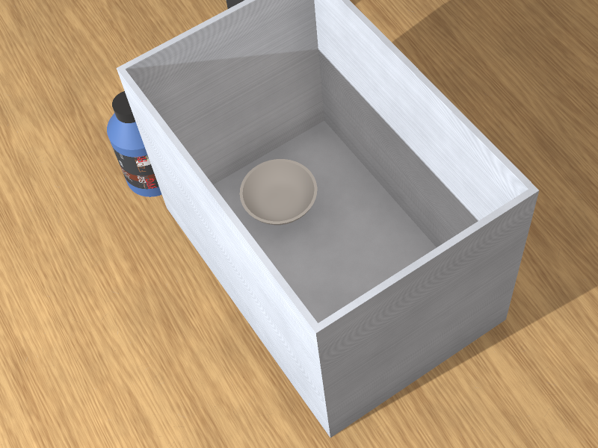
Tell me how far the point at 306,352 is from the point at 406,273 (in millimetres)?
109

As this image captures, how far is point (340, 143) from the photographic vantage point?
1.00 meters

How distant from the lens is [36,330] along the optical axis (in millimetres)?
918

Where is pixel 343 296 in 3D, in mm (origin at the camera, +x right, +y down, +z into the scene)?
(43, 70, 909)

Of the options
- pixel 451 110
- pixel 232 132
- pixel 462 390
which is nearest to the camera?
pixel 451 110

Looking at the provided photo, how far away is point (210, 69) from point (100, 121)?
9.46 inches

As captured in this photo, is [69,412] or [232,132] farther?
[232,132]

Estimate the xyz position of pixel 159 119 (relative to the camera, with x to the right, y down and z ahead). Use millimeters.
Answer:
(-112, -84, 762)

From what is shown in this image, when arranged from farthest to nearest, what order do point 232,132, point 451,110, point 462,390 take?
point 232,132 → point 462,390 → point 451,110

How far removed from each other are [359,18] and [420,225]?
0.757 ft

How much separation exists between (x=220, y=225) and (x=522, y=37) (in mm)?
490

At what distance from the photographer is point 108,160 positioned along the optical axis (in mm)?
1019

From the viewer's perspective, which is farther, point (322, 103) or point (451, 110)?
point (322, 103)

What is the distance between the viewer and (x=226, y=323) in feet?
2.97

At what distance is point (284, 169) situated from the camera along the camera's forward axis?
974 millimetres

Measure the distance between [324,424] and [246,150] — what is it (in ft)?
1.00

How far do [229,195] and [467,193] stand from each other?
28.1cm

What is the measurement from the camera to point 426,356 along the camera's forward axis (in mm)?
830

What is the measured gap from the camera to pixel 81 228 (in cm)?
97.6

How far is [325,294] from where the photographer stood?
2.991 feet

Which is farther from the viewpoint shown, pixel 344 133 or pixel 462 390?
pixel 344 133

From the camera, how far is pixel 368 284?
914 mm

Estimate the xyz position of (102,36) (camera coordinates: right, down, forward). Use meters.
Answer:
(-0.231, -0.221, 1.115)
